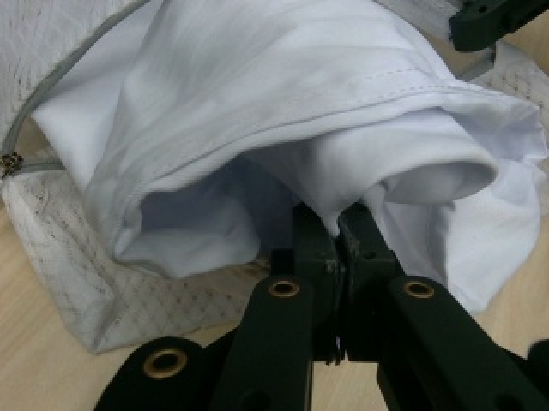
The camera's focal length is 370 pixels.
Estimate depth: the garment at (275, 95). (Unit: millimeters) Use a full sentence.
The camera sees the garment at (275, 95) at a depth of 77 millimeters.
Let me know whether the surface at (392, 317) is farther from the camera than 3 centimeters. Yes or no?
Yes.
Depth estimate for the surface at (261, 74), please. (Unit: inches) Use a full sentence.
The estimated depth of the surface at (261, 74) from the camera is 3.2 inches.
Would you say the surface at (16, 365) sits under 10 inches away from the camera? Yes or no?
Yes.
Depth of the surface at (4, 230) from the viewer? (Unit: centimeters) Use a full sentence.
The z-distance from the camera to the surface at (4, 230) is 17.5 centimeters.
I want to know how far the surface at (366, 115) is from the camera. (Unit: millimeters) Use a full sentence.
In this image, the depth of the surface at (366, 115) is roughly 72 millimeters.
